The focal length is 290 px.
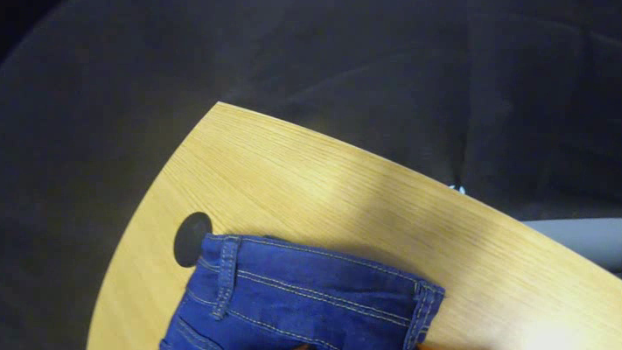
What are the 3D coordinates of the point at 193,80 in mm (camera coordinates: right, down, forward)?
(-136, -128, 285)

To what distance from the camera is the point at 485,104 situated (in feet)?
1.36

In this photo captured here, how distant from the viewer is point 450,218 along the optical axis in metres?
0.13

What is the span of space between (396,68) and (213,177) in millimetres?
282

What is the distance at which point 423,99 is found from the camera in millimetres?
406

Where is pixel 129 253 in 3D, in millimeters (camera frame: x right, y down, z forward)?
(-207, 83, 254)

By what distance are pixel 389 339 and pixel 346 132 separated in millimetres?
380

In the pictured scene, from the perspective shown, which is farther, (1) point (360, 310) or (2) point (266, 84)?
(2) point (266, 84)

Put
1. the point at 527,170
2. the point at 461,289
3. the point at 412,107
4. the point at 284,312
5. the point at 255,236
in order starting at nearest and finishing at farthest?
the point at 461,289 → the point at 284,312 → the point at 255,236 → the point at 412,107 → the point at 527,170

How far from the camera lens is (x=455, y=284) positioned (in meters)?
0.11

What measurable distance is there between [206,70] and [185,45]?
0.154 feet

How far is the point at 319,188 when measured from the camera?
18.1 centimetres

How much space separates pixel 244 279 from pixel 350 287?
2.75 inches

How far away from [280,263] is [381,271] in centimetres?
5.9

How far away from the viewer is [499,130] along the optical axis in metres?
0.47

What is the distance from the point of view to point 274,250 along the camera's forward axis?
6.25 inches

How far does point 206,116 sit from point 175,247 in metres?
0.18

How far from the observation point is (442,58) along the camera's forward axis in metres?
0.34

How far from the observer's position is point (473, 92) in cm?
39.4

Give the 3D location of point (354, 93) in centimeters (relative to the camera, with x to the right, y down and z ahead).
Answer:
(5.7, -13.4, 38.0)

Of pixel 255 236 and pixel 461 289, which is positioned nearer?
pixel 461 289

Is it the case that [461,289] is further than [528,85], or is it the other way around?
[528,85]

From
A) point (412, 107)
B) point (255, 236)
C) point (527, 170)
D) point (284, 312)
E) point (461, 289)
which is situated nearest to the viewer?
point (461, 289)
